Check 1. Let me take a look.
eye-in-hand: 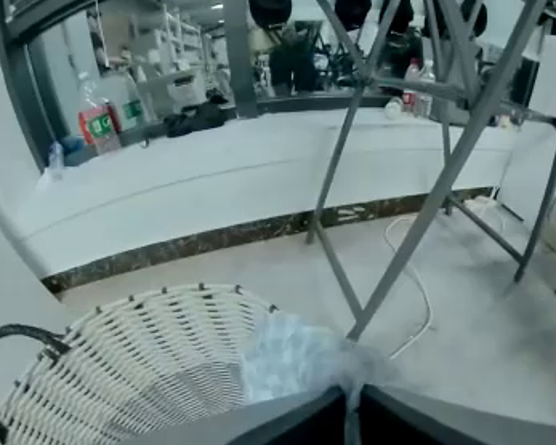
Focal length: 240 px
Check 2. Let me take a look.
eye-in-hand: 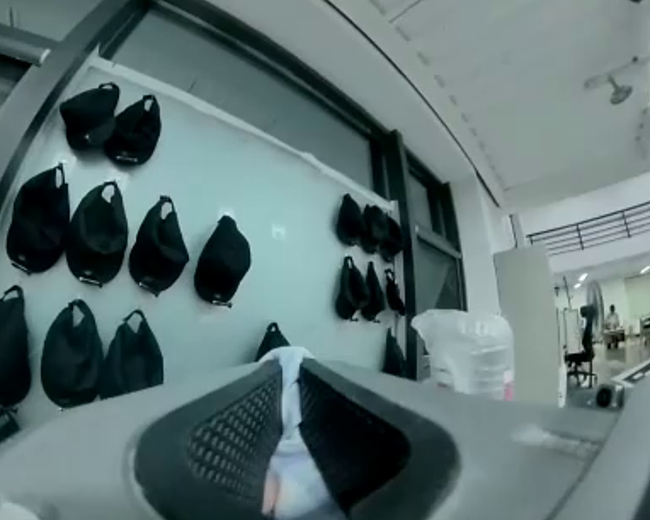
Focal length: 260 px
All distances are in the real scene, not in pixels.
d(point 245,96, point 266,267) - 32.0 inches
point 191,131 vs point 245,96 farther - point 245,96
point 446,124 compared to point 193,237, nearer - point 193,237
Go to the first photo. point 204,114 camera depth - 36.2 inches
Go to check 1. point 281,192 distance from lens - 33.9 inches
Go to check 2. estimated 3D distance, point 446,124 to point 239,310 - 75.1 inches
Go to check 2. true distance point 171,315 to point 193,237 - 9.4 inches
